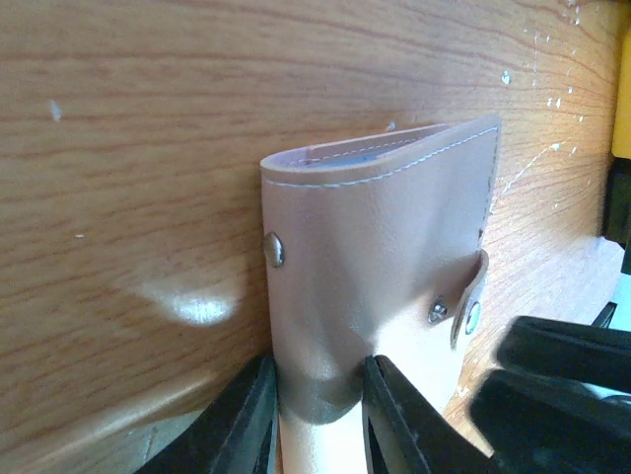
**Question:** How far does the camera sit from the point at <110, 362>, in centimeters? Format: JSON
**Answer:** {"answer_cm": 6.9}

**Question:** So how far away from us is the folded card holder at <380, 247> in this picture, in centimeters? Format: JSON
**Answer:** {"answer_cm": 7.9}

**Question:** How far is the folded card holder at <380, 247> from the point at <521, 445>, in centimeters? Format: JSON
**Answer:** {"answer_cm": 4.7}

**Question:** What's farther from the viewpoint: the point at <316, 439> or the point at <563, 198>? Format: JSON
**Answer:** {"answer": "point at <563, 198>"}

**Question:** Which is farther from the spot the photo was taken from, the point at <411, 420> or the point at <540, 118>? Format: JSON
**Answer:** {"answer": "point at <540, 118>"}

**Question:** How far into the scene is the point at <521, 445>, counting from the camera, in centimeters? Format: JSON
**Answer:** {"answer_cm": 7.4}

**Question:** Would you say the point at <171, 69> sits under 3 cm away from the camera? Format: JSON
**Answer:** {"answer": false}

